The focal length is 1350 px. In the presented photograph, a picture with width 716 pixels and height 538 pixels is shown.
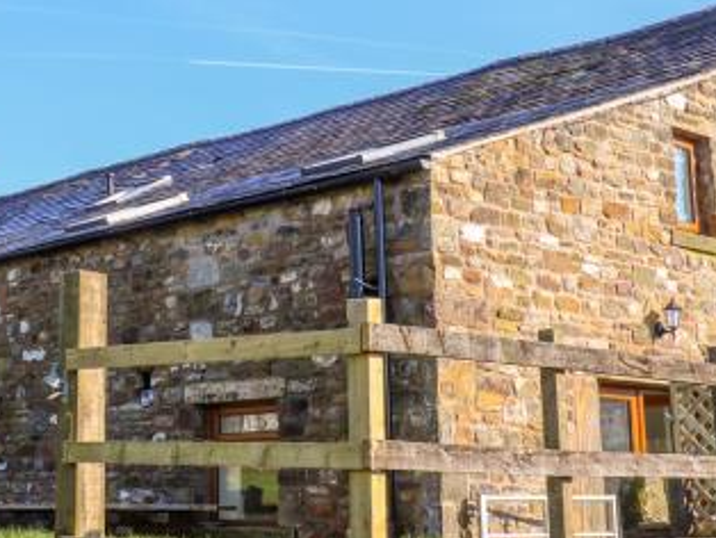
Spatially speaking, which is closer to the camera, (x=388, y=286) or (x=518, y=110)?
(x=388, y=286)

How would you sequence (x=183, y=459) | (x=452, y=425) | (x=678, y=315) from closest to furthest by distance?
1. (x=183, y=459)
2. (x=452, y=425)
3. (x=678, y=315)

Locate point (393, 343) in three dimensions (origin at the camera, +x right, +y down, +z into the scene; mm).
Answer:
(177, 383, 7141)

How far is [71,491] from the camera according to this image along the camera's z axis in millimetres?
8331

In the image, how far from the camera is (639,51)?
16.2 metres

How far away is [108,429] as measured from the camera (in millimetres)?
13613

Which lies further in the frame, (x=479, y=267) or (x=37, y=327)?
(x=37, y=327)

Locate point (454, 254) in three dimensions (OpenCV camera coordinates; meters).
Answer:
(0.79, -0.13, 11.42)

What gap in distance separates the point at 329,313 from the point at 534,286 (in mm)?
1829

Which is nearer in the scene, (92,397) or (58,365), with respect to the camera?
(92,397)

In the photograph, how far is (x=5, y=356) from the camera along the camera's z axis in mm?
14733

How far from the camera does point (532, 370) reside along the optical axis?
11803 mm

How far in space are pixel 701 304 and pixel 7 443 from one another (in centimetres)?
735

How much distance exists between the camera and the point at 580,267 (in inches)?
497

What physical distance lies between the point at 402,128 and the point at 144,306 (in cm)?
370

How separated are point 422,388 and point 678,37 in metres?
7.35

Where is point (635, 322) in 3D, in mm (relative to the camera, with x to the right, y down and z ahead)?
(2557, 488, 13083)

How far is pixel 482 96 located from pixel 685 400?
4808 millimetres

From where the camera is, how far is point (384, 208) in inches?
456

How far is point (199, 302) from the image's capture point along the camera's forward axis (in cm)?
1289

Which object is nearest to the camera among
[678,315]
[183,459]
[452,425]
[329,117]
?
[183,459]

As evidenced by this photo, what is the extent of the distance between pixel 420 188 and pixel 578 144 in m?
2.19

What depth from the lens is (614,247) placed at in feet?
42.7
